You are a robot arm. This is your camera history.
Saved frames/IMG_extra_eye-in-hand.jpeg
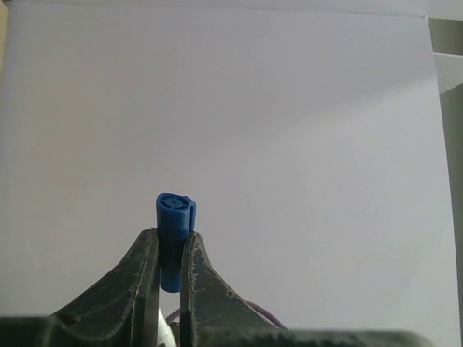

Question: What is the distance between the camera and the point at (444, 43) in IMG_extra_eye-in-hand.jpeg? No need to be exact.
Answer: About 246 cm from the camera.

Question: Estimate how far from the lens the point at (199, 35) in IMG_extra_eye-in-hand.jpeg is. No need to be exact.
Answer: Looks like 86 cm.

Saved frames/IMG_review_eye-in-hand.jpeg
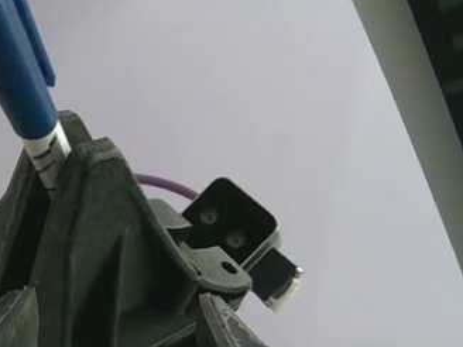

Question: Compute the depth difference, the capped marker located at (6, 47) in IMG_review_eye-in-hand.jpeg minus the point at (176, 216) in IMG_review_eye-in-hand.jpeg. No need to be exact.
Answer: Estimated -14 cm.

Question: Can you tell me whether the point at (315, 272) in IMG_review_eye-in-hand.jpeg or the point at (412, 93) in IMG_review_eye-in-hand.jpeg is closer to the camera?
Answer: The point at (315, 272) in IMG_review_eye-in-hand.jpeg is closer.

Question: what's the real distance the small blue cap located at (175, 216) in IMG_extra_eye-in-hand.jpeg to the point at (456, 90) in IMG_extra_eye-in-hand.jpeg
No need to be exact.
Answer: 271 cm or so.

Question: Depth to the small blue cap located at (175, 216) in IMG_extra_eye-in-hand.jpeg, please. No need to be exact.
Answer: 13 cm from the camera.

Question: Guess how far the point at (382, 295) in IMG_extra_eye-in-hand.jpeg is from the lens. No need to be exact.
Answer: Close to 79 cm.

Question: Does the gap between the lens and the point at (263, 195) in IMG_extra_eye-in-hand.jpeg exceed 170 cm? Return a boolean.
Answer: false

